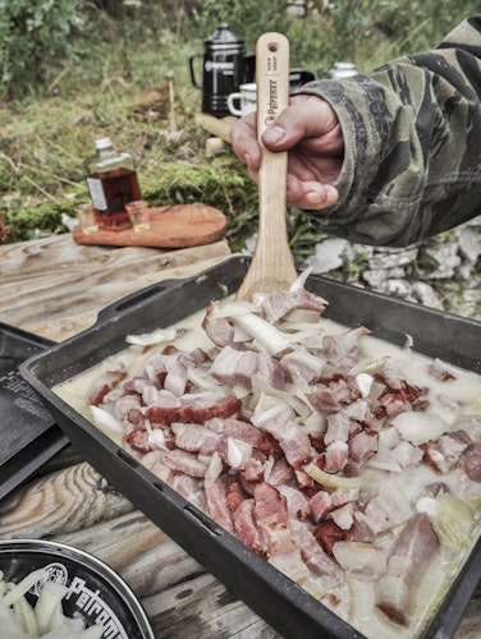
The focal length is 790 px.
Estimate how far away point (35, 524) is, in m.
0.808
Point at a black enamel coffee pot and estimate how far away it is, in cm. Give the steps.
Position in the image: (221, 69)
Opposite edges: (212, 114), (227, 24)
Span in pixels = √((227 − 212)² + (114 − 24)²) = 91 px
Physical span ≈ 20.0 cm
Depth = focal length × physical span ÷ span in pixels = 790 × 20.0 ÷ 91 = 173.6 cm
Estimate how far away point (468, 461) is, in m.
0.771
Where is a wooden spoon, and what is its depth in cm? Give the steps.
Position in the image: (270, 174)
Opposite edges: (268, 292), (273, 33)
Span in pixels = √((273 − 268)² + (292 − 33)²) = 259 px
Physical span ≈ 30.9 cm
Depth = focal length × physical span ÷ span in pixels = 790 × 30.9 ÷ 259 = 94.3 cm
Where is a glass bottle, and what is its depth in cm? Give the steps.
Position in the image: (111, 184)
Opposite edges: (106, 138), (117, 229)
Span in pixels = √((117 − 106)² + (229 − 138)²) = 92 px
Physical span ≈ 16.2 cm
Depth = focal length × physical span ÷ span in pixels = 790 × 16.2 ÷ 92 = 139.1 cm
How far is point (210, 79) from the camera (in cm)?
178.9
